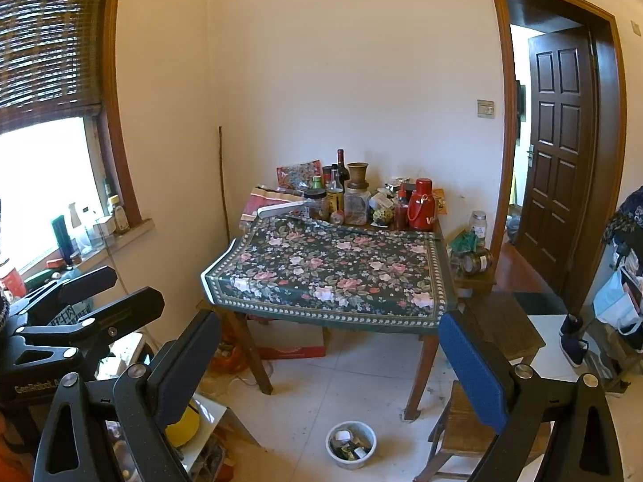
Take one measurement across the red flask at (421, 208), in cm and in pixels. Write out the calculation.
Actual size ~ 18.9 cm
Edge pixels: (420, 230), (423, 178)
Size in pixels = sqrt((423 - 420)**2 + (230 - 178)**2) = 52 px
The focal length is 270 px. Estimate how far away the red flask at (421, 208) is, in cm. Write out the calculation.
Distance = focal length * actual size / size in pixels = 270 * 18.9 / 52 = 98.1 cm
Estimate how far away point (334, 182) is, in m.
1.146
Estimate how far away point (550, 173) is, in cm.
153.2
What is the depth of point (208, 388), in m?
1.135
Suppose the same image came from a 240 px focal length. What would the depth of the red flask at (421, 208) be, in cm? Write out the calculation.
Distance = focal length * actual size / size in pixels = 240 * 18.9 / 52 = 87.2 cm
